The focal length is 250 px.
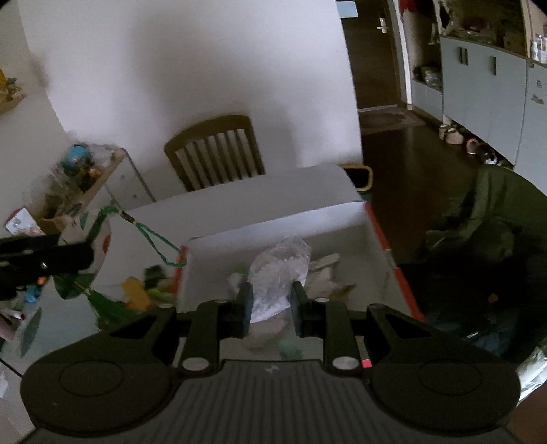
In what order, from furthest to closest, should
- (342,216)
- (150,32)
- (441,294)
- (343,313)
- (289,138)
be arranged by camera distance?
(289,138) → (150,32) → (441,294) → (342,216) → (343,313)

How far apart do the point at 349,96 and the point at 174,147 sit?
35.42 inches

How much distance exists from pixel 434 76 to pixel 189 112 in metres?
2.222

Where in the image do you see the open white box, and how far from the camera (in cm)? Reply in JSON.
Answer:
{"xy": [342, 222], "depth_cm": 35.1}

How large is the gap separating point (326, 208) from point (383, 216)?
1270 millimetres

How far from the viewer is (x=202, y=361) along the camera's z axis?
2.26 inches

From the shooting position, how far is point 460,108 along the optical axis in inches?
60.11

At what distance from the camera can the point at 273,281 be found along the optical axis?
13.0 centimetres

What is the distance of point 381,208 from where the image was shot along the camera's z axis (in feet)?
4.962

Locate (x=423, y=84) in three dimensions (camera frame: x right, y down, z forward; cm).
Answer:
(150.9, -146.3, 192.1)

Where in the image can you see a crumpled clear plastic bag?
[277,273]

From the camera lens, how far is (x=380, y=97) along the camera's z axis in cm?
239.5

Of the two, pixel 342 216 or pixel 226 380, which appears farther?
pixel 342 216

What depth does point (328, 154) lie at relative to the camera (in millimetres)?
1343

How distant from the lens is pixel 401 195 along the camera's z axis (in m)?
1.538

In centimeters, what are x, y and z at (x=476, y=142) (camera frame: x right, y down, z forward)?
(168.2, -72.2, 151.5)

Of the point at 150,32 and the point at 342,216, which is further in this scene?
the point at 150,32

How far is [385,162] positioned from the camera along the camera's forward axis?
6.003ft

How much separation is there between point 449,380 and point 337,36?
1288 millimetres

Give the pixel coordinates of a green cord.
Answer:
(157,239)
